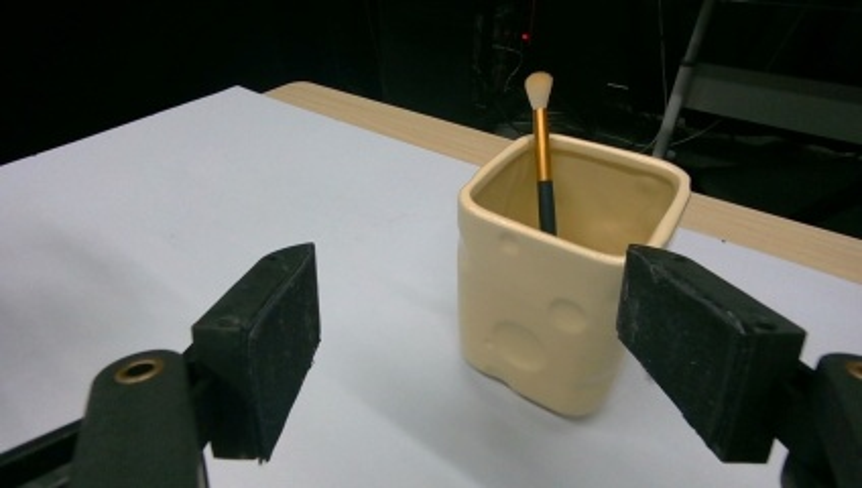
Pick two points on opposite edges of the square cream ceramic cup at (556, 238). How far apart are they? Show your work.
Physical size: about 12.5 cm
Edges: (499, 380), (594, 144)
Size in pixels = sqrt((594 - 499)^2 + (380 - 144)^2) = 254 px
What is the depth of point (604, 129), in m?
1.827
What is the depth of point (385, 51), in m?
1.541
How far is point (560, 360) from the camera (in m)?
0.188
